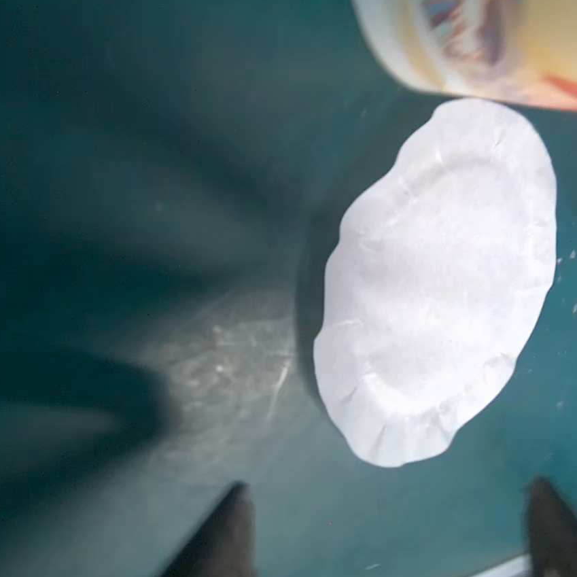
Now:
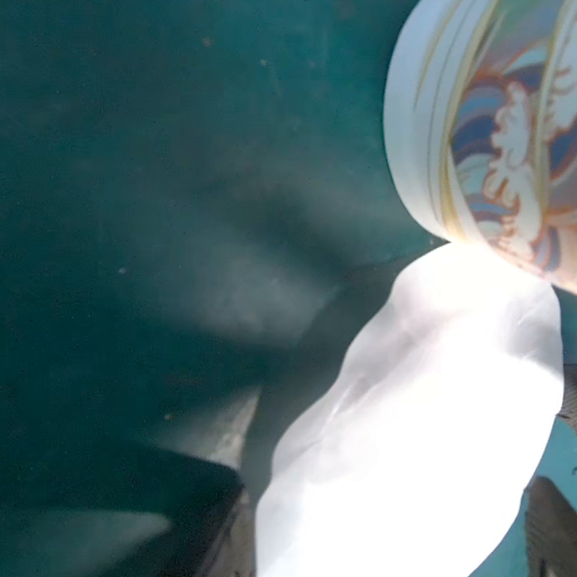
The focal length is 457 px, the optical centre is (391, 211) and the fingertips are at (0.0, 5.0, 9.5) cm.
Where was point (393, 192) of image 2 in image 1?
[360, 43]
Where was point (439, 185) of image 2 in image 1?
[399, 3]
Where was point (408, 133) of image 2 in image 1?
out of view
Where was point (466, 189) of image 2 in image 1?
out of view
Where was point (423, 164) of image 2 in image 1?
out of view
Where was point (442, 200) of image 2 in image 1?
[403, 22]
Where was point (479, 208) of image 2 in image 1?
[433, 11]
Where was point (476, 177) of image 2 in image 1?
out of view
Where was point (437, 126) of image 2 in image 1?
out of view
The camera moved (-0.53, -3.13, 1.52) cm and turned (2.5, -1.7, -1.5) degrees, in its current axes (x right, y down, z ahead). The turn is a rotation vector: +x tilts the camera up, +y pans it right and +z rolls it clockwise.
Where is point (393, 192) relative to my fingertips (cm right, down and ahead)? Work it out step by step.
Same point in image 1: (360, 43)
Lens distortion: small
Corrected for the turn = (360, 43) rotated by (-2.5, 1.7, 1.5) degrees = (378, 65)
Disparity in y = 65 - 192 = -127 px
Pixels from centre = 65 - 211 = -146 px
Depth = (focal length * move down - pixels from centre * move ahead) / disparity = (457 * (-3.13) - (-146) * 1.52) / (-127) = (-1430.41 - (-221.92)) / (-127) = -1208.49 / (-127) = 9.5 cm
Right of the camera = (x - centre x) * depth / focal length = (393 - 391) * 9.5 / 457 = 0.0 cm
Down from the camera = (y - centre y) * depth / focal length = (192 - 211) * 9.5 / 457 = -0.4 cm
Offset = (right, down, depth) - fingertips = (0.0, -0.4, 9.5) - (0.0, 5.0, 9.5) = (0.0, -5.4, 0.0) cm
Is that point where the fingertips would close? no
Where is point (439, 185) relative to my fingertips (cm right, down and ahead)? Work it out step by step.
Same point in image 1: (399, 3)
Lens distortion: small, but non-square pixels can throw off triangulation
Depth by eye ~ 8.5 cm
Right of the camera = (x - centre x) * depth / focal length = (439 - 391) * 8.5 / 457 = 0.9 cm
Down from the camera = (y - centre y) * depth / focal length = (185 - 211) * 8.5 / 457 = -0.5 cm
Offset = (right, down, depth) - fingertips = (0.9, -0.5, 8.5) - (0.0, 5.0, 9.5) = (0.9, -5.5, -1.0) cm
Is that point where the fingertips would close? no
